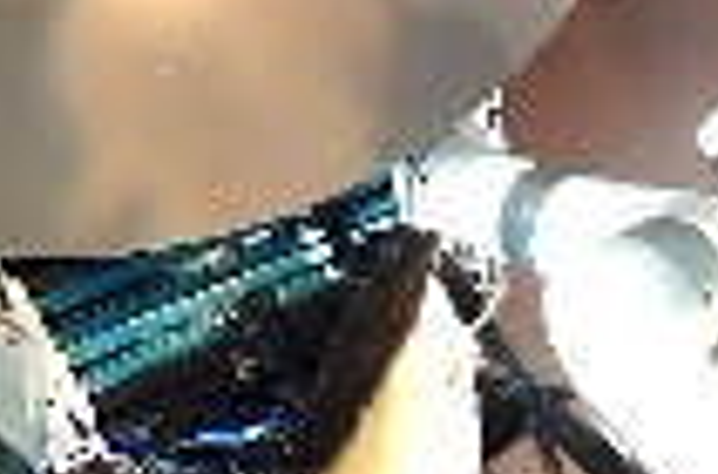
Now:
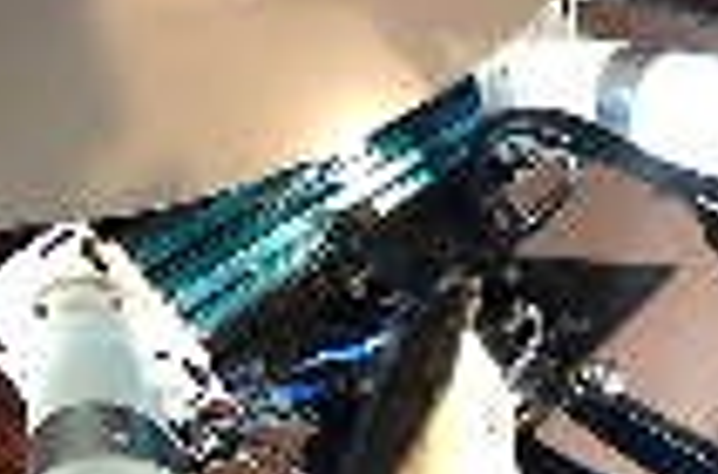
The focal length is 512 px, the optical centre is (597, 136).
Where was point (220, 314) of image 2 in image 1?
[111, 375]
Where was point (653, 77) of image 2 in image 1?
[555, 200]
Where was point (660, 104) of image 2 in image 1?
[560, 225]
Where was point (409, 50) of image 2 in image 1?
[318, 149]
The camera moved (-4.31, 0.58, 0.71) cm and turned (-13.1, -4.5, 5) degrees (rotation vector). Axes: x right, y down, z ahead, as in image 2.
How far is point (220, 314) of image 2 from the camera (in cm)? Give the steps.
In image 1: (111, 375)
Lens distortion: too large to triangulate
Depth by eye ≈ 32.8 cm
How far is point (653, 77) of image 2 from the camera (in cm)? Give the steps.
In image 1: (555, 200)
Lens distortion: small
Without the rotation = (555, 200) rotated by (13.1, 4.5, -5) degrees = (596, 84)
Shift in x = 596 − 653 = -57 px
Pixels from centre = 596 − 597 = -1 px
Depth = (focal length × move right − pixels from centre × move ahead) / shift = (512 × (-4.31) − (-1) × 0.71) / (-57) = (-2206.72 − (-0.71)) / (-57) = -2206.01 / (-57) = 38.7 cm
